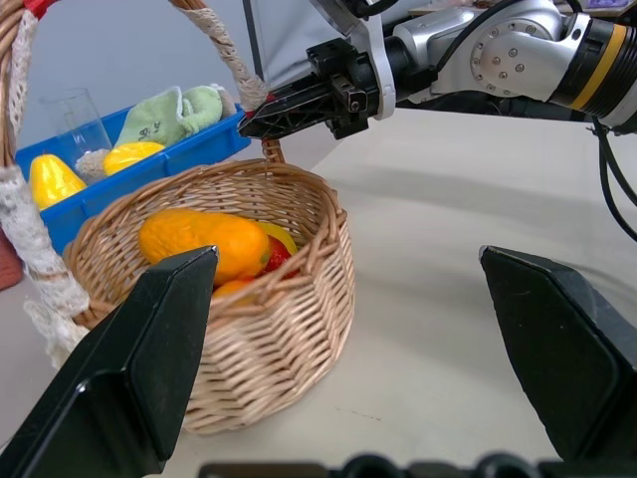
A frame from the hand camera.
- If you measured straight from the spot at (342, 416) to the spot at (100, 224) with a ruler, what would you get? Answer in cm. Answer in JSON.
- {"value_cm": 21.6}
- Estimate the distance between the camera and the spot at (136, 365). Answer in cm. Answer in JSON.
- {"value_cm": 6.0}
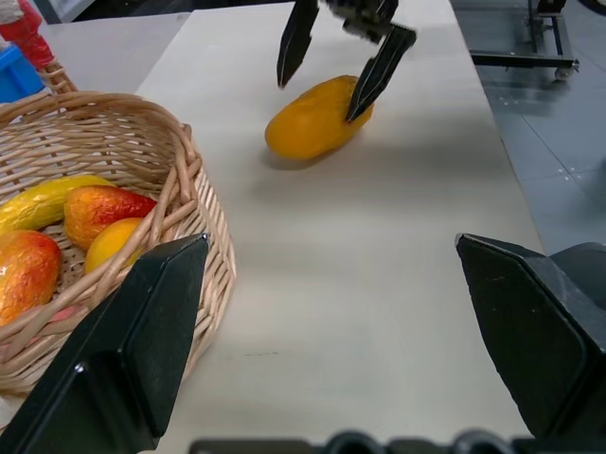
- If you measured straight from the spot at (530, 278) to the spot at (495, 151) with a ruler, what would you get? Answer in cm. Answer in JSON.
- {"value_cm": 27.9}
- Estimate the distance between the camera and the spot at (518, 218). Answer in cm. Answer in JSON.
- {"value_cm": 26.3}
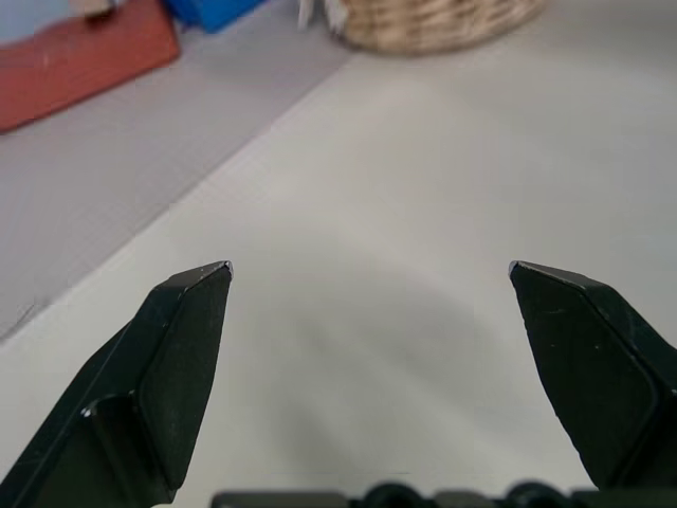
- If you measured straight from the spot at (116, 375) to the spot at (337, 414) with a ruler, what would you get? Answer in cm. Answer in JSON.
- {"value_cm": 12.7}
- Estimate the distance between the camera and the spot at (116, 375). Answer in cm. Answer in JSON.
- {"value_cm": 6.0}
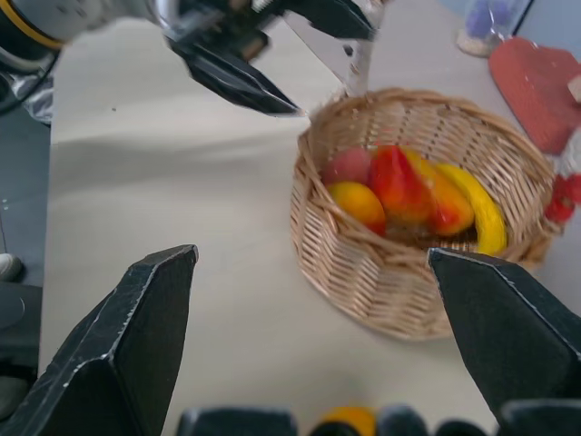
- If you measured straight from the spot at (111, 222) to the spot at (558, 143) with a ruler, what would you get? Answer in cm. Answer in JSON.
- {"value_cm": 51.9}
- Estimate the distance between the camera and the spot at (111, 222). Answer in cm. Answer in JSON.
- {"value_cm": 33.1}
